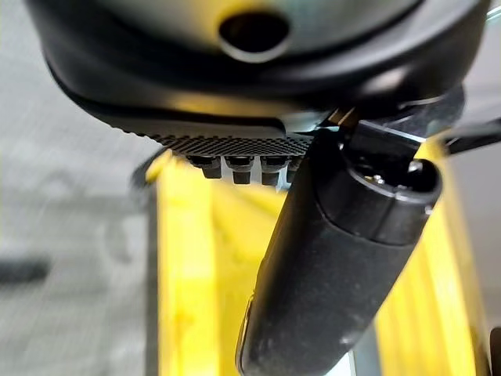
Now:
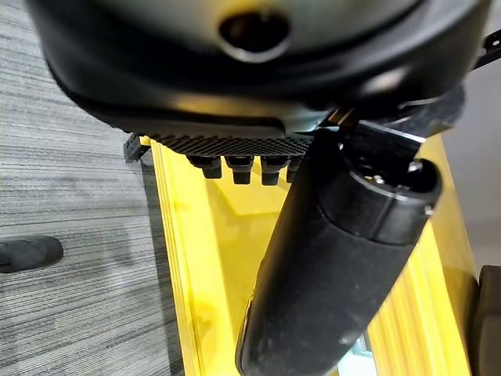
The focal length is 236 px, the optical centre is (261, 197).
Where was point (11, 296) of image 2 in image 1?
out of view
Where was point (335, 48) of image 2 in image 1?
on the gripper
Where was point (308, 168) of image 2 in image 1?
on the gripper
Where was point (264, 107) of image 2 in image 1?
on the gripper
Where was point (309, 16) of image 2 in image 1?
on the gripper
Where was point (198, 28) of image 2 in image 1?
on the gripper
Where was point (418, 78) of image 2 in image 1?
on the gripper
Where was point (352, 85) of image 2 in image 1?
on the gripper
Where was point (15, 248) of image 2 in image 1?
out of view
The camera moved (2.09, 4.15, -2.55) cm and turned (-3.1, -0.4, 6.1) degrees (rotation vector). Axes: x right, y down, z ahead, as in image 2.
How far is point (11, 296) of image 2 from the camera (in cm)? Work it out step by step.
Same point in image 1: out of view, so can't triangulate
Depth ~ 45.5 cm
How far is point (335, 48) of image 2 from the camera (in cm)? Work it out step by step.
Same point in image 1: it moves with the camera, so can't triangulate
Depth ~ 4.7 cm
